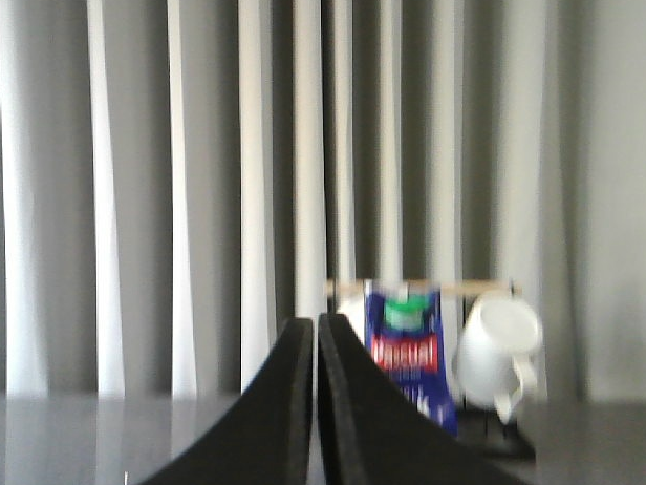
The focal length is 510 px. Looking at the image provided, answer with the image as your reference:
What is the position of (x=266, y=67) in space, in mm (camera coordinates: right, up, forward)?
(-84, 263, 766)

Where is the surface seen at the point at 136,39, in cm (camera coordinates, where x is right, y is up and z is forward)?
(-28.9, 31.5, 79.3)

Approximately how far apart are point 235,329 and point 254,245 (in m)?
0.143

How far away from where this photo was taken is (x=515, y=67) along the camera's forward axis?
75.2 centimetres

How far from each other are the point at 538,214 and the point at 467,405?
0.972ft

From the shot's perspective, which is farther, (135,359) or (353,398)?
(135,359)

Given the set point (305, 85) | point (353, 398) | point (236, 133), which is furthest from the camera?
point (236, 133)

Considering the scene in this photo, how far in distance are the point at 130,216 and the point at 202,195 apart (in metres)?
0.117

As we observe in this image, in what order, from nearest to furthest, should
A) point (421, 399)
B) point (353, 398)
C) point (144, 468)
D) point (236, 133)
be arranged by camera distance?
1. point (353, 398)
2. point (421, 399)
3. point (144, 468)
4. point (236, 133)

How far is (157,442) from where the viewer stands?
0.620 metres

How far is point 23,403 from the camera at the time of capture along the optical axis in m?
0.773

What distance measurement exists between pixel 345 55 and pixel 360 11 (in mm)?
72

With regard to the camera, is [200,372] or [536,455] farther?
[200,372]

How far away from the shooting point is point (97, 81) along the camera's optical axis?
0.773 meters

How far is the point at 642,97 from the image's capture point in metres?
0.766

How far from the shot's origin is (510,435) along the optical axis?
0.617m

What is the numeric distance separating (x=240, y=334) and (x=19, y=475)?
1.153ft

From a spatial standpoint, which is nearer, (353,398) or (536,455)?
(353,398)

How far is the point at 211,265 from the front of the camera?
804 mm

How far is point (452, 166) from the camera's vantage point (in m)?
0.747

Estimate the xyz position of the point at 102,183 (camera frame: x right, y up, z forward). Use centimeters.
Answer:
(-33.6, 9.0, 78.5)

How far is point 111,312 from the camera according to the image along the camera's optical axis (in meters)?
0.797

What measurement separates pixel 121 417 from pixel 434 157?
567 mm
